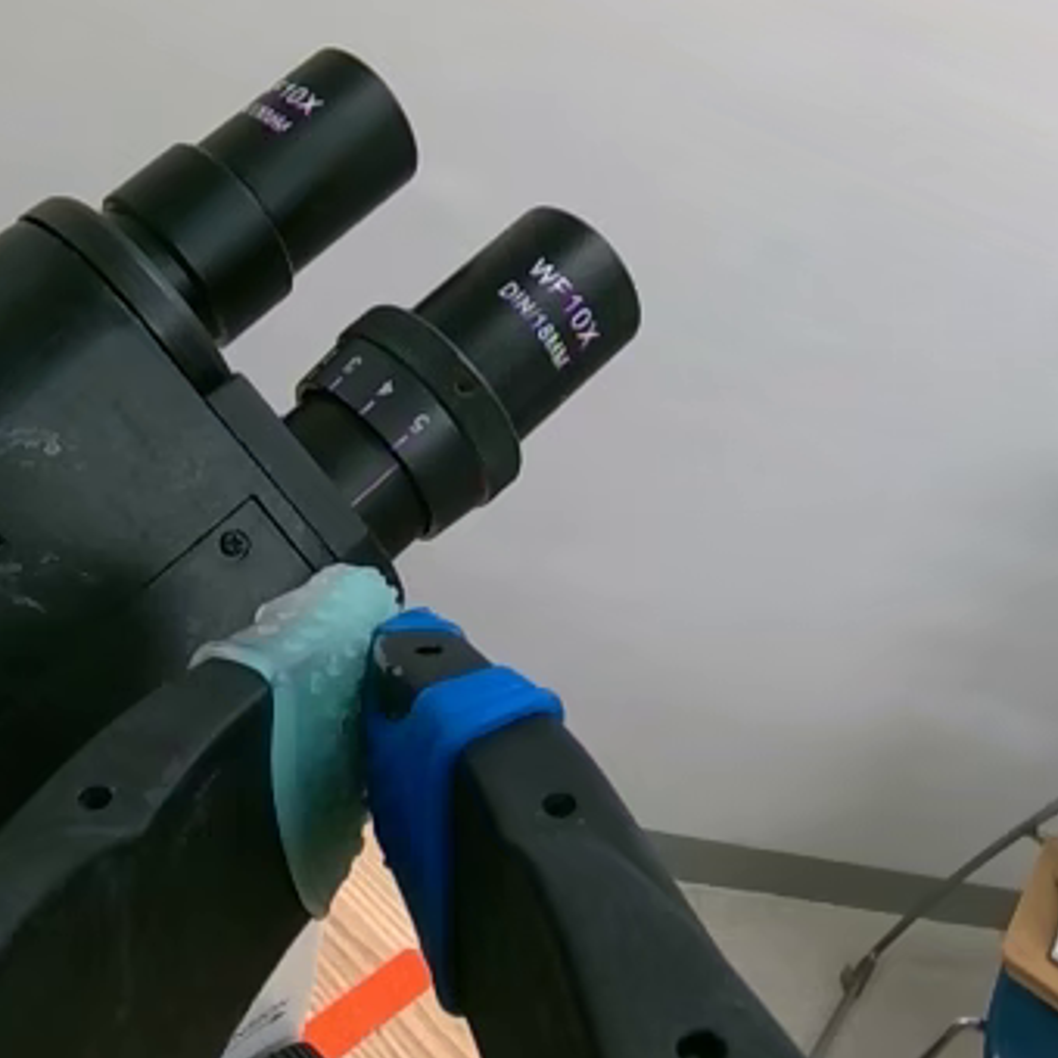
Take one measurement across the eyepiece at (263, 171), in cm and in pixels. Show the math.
Real size: about 2.5 cm
Edge pixels: (225, 124), (325, 248)
Size in pixels = sqrt((325 - 225)^2 + (248 - 124)^2) = 159 px
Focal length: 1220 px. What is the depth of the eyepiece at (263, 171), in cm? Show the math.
Depth = focal length * real size / size in pixels = 1220 * 2.5 / 159 = 19.2 cm
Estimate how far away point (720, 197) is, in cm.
100.4
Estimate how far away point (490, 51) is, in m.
0.94
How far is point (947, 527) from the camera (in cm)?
119.3
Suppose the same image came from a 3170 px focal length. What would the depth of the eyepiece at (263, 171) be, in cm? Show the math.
Depth = focal length * real size / size in pixels = 3170 * 2.5 / 159 = 49.8 cm
